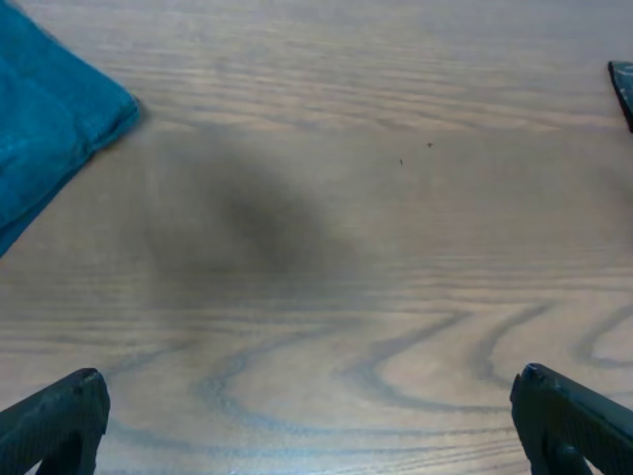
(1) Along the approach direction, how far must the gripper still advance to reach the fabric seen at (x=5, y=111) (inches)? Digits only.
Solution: 8.8
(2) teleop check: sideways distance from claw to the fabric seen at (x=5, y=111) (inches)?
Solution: left: 8.1
